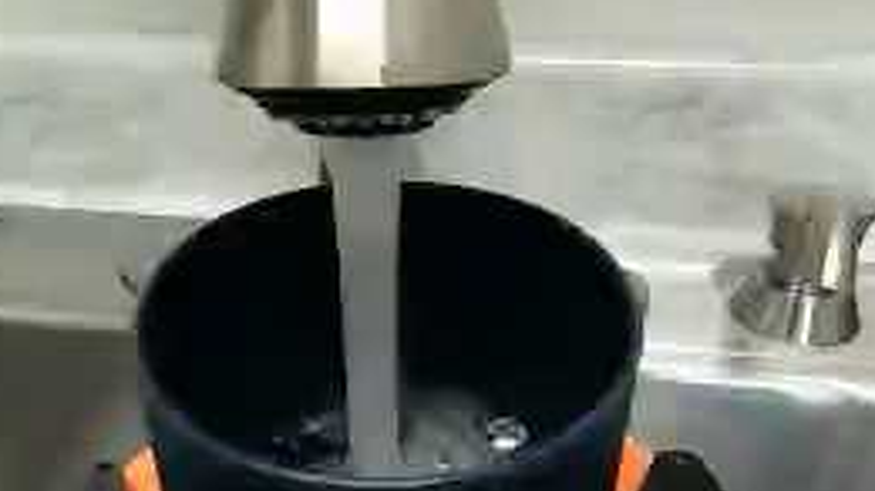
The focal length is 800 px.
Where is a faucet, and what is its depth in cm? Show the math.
Pixel: (799, 297)
Edges: (791, 342), (814, 186)
Apparent size = sqrt((814 - 791)^2 + (342 - 186)^2) = 158 px
True size: about 6.6 cm
Distance from the camera = focal length * true size / apparent size = 800 * 6.6 / 158 = 33.4 cm
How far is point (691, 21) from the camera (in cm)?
40.2
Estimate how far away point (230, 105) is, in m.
0.443
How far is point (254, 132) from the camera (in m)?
0.447
